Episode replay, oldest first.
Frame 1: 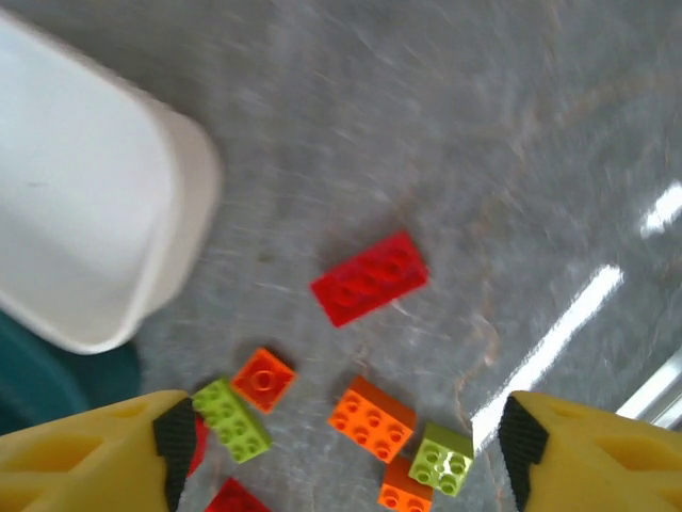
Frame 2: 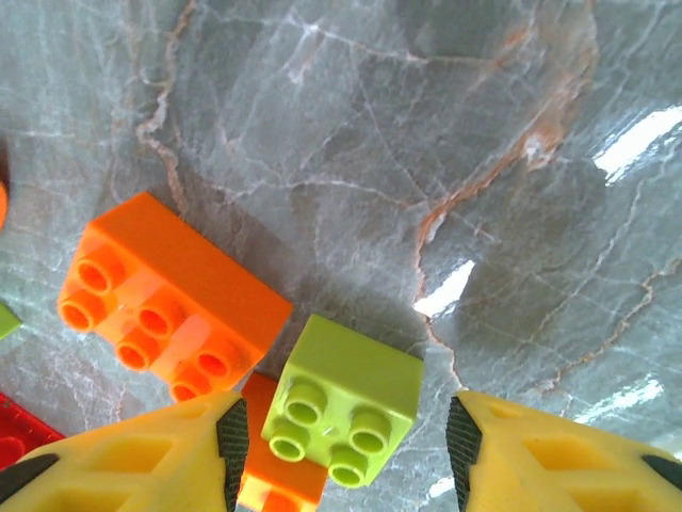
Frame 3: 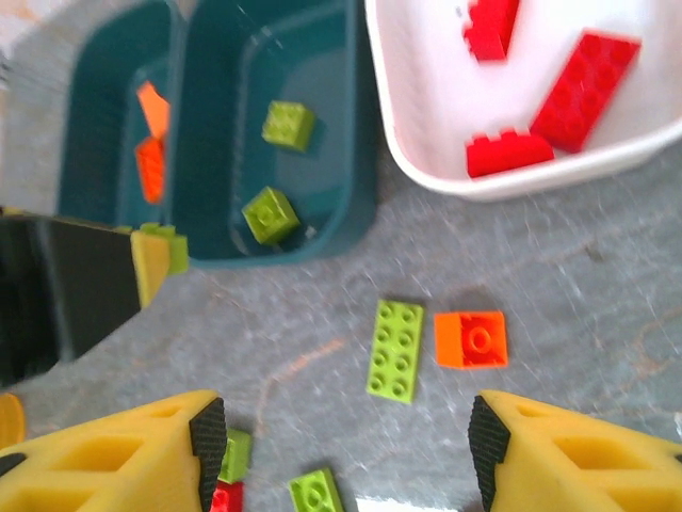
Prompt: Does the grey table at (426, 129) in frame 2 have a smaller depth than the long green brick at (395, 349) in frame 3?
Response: yes

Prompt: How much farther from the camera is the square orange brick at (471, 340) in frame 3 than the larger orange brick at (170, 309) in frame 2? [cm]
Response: 15.1 centimetres

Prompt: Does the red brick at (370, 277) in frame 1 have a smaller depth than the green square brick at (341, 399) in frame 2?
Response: no

